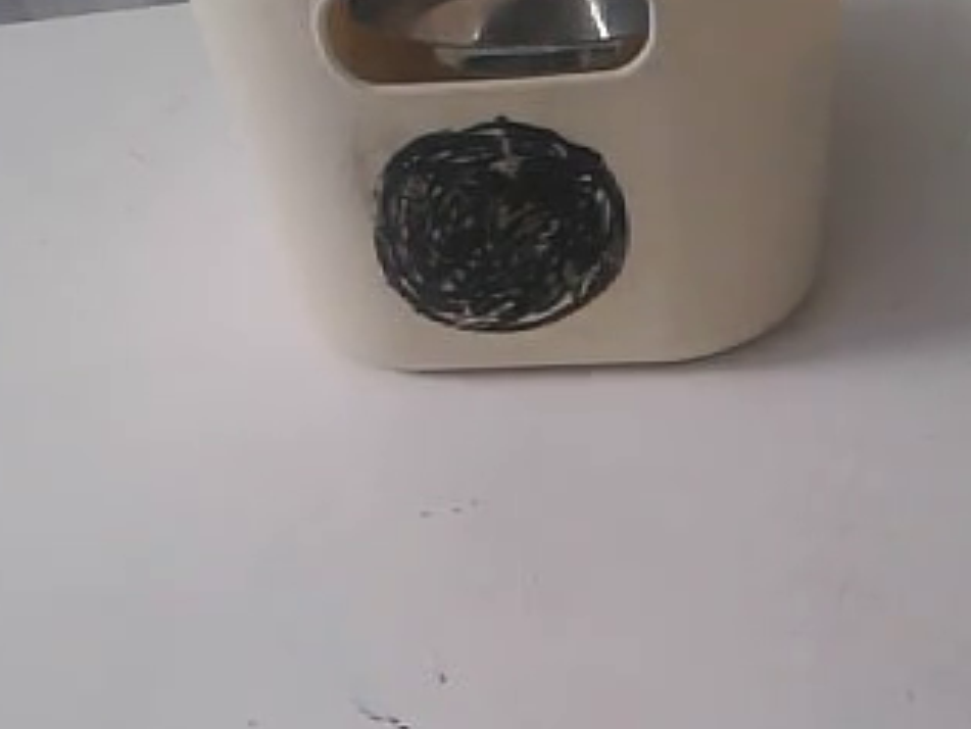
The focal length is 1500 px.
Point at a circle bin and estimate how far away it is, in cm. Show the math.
Location: (531, 90)
Edges: (231, 101), (831, 101)
Size in pixels = 831 - 231 = 600 px
Real size ~ 15.5 cm
Distance = focal length * real size / size in pixels = 1500 * 15.5 / 600 = 38.8 cm
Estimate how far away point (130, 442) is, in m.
0.428
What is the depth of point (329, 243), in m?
0.405
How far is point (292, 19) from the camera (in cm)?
35.7
